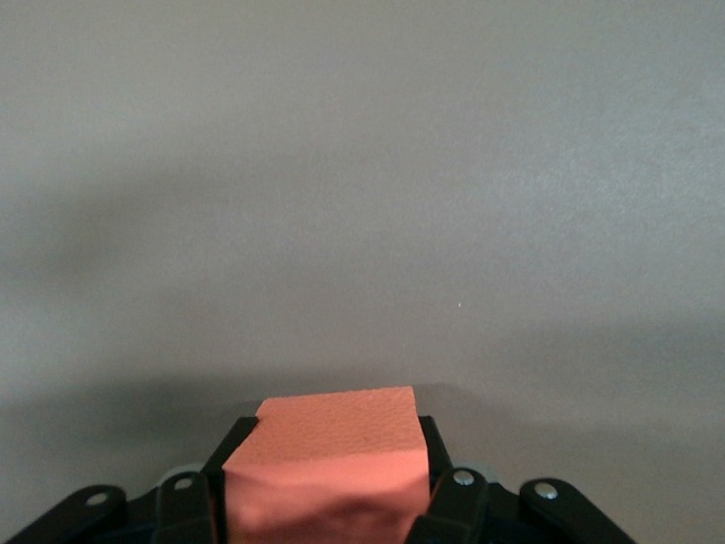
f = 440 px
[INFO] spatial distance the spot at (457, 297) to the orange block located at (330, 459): 10.7 centimeters
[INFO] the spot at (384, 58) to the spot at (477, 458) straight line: 19.6 centimeters
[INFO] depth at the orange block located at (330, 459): 12.3 centimeters
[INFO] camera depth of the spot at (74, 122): 23.6 centimeters
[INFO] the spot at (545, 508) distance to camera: 9.9 centimeters
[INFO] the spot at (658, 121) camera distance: 19.6 centimeters
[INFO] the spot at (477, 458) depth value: 20.3 centimeters
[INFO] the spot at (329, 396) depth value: 17.0 centimeters
